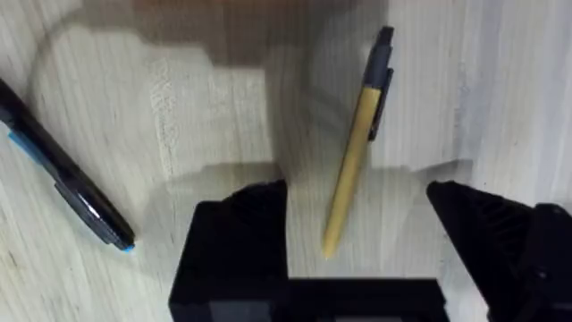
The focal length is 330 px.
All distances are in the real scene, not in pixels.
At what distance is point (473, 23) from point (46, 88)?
242 millimetres

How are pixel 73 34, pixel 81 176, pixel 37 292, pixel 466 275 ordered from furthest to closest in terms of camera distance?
pixel 466 275 > pixel 37 292 > pixel 81 176 > pixel 73 34

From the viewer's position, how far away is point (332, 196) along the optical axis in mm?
213

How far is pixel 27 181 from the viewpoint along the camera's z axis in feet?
0.622

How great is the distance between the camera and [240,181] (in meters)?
0.203

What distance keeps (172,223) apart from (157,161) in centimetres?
4.1

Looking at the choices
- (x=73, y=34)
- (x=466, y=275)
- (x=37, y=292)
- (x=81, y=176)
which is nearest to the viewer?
(x=73, y=34)

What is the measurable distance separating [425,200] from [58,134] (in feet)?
0.756

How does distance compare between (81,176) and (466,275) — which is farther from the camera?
(466,275)

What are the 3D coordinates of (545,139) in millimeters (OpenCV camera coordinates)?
(174, -17, 216)

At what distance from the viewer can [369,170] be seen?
0.688 feet

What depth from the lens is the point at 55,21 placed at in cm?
16.6

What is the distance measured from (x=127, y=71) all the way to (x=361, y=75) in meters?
0.131

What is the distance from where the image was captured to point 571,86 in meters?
0.207

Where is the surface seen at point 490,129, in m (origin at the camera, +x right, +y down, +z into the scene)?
(0.133, -0.023, 0.210)

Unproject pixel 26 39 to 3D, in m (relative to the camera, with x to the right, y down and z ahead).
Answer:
(-0.133, -0.064, 0.168)

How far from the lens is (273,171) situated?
203mm

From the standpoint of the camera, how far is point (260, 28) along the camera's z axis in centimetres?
17.7

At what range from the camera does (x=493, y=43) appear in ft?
0.634

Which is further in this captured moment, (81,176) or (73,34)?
(81,176)

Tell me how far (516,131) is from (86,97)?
263 mm

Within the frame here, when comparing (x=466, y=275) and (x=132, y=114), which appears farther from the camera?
(x=466, y=275)

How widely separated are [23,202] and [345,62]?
0.679 ft
